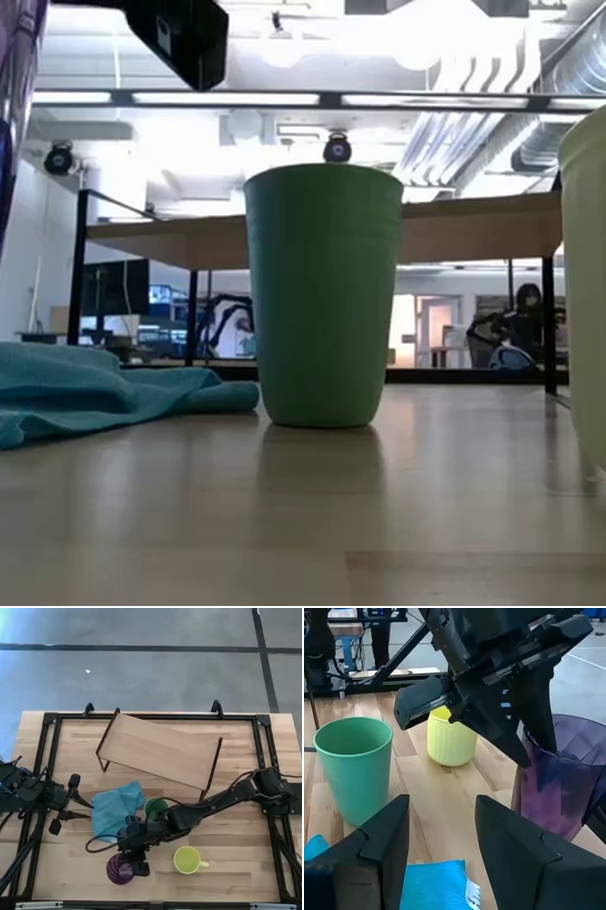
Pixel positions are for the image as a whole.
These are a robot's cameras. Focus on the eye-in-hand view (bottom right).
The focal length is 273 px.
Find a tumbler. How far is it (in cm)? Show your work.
Pixel: (572, 776)
Edges: (523, 739), (601, 797)
Apparent size = √((601 − 523)² + (797 − 739)²) = 97 px
True size ≈ 8.2 cm
Distance = focal length × true size / apparent size = 273 × 8.2 / 97 = 23.1 cm
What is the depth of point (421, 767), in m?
0.452
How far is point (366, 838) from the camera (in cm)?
6.8
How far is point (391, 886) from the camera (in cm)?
7.1
